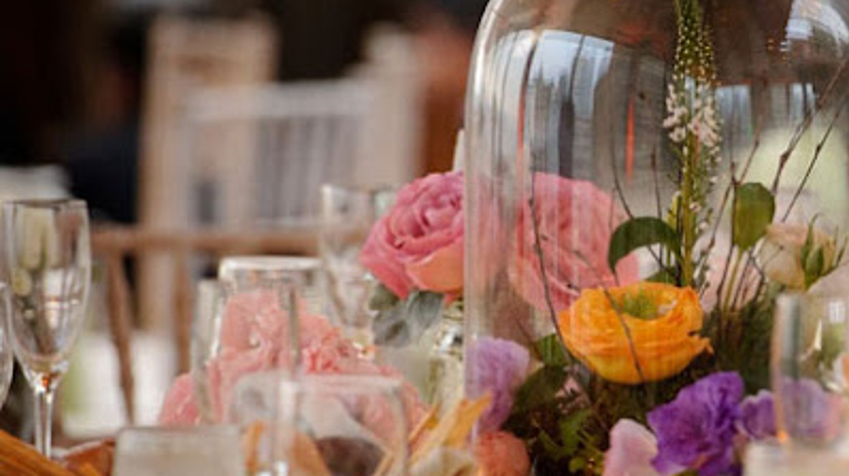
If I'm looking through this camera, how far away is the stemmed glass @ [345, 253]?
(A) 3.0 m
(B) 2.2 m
(B) 2.2 m
